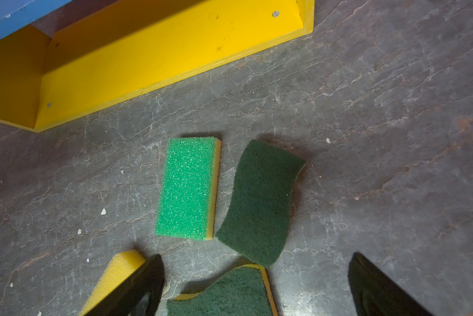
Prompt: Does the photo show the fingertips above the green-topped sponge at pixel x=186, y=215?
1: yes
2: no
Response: 2

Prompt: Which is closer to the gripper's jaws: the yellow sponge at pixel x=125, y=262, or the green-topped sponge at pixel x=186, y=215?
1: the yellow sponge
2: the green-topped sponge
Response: 2

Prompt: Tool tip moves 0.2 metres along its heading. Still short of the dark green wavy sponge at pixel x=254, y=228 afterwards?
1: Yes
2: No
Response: 2

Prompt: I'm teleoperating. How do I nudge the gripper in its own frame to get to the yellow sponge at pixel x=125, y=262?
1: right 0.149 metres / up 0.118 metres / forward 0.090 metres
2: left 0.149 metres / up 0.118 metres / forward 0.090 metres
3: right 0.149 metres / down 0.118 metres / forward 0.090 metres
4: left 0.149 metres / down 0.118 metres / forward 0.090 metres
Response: 4

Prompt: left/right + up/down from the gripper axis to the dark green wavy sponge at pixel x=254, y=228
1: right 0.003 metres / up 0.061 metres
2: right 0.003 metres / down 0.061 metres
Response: 2

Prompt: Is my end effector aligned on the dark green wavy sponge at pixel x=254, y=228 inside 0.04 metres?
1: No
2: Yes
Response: 1

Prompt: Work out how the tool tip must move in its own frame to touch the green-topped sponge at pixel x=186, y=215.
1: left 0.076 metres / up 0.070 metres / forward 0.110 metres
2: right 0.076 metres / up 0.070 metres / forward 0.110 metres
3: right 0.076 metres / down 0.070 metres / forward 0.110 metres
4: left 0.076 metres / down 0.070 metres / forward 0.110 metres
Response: 4

